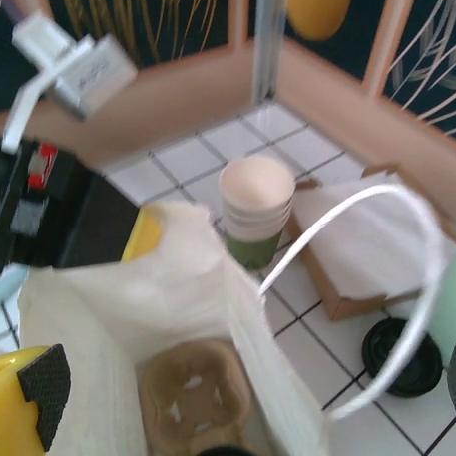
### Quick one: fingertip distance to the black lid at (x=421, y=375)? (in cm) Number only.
43.5

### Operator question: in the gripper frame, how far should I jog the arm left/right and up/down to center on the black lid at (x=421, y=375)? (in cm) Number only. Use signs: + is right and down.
(19.6, 29.0)

